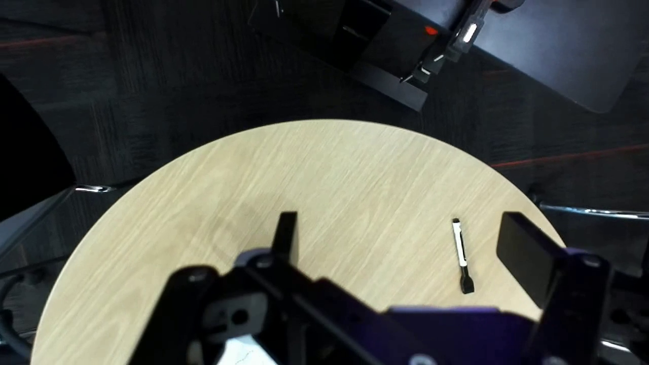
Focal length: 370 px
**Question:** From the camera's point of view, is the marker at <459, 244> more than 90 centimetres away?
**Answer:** no

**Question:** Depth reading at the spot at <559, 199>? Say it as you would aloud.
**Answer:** one hundred thirty-eight centimetres

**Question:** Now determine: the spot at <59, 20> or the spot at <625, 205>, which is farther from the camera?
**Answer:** the spot at <625, 205>

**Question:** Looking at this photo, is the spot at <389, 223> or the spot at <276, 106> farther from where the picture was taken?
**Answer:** the spot at <276, 106>

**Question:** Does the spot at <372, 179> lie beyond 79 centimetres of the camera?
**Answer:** no

